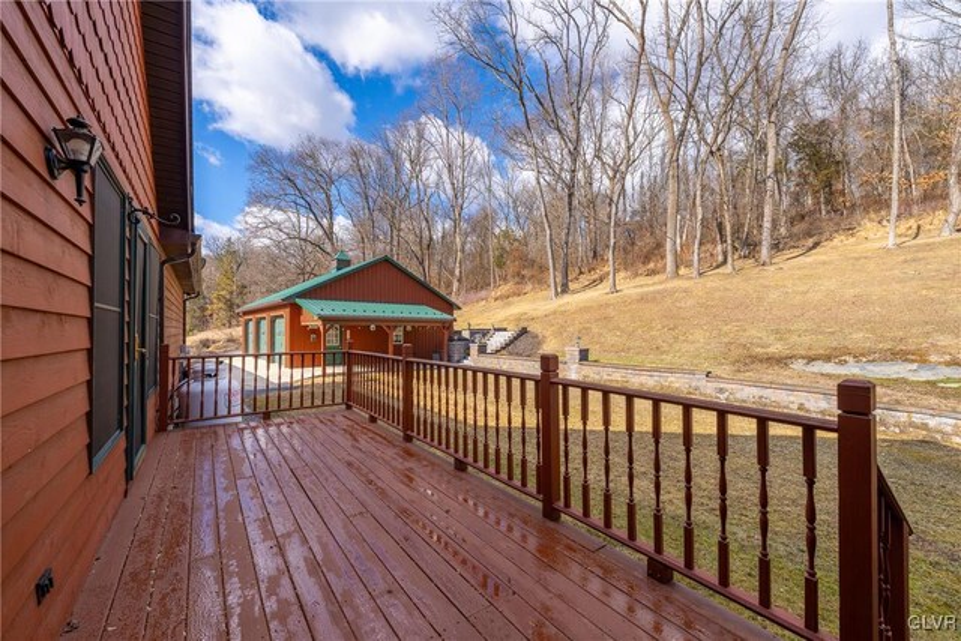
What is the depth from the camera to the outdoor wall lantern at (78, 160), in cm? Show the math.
Edges: (75, 116), (81, 204)
Actual span parallel to the image plane ≈ 37.5 cm
Apparent span = √((81 - 75)² + (204 - 116)²) = 88 px
Focal length ≈ 410 px
Depth = focal length · actual span / apparent span = 410 · 37.5 / 88 = 174.7 cm
